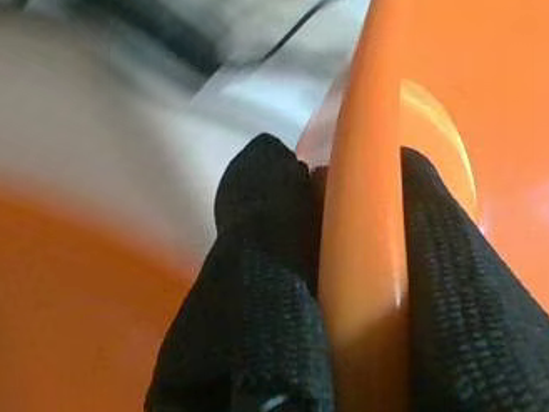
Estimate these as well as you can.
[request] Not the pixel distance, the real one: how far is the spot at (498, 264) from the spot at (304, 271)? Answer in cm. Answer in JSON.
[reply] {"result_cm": 1.9}
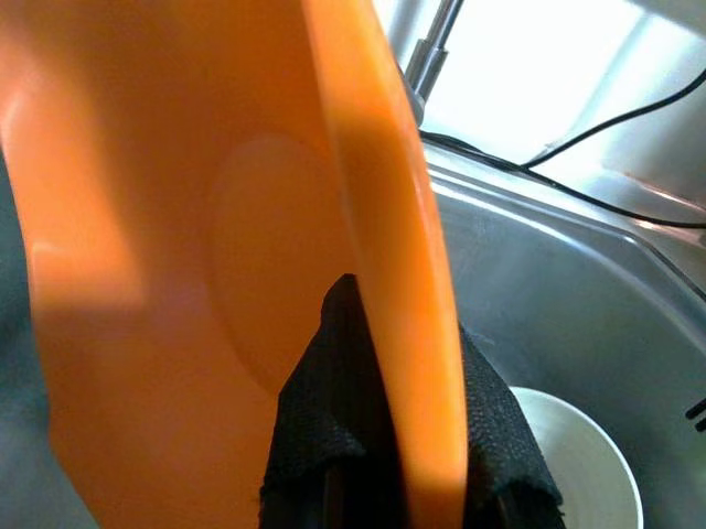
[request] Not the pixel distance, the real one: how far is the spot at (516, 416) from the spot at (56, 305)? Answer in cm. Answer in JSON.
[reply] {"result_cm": 18.9}
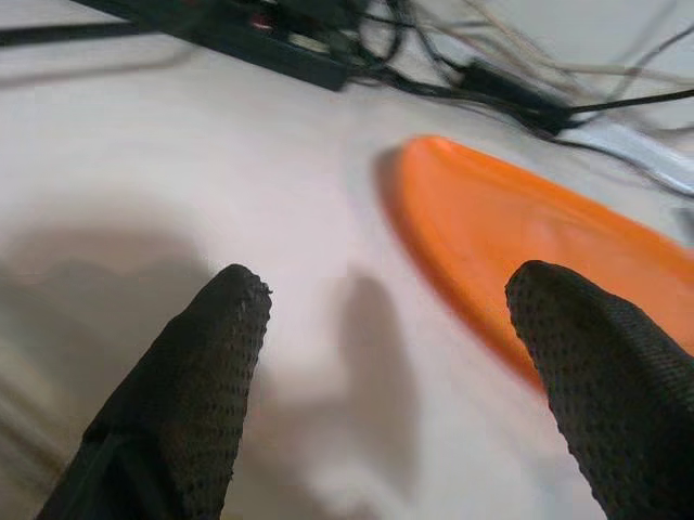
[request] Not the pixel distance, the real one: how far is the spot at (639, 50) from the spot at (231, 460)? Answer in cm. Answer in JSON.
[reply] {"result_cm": 57.8}
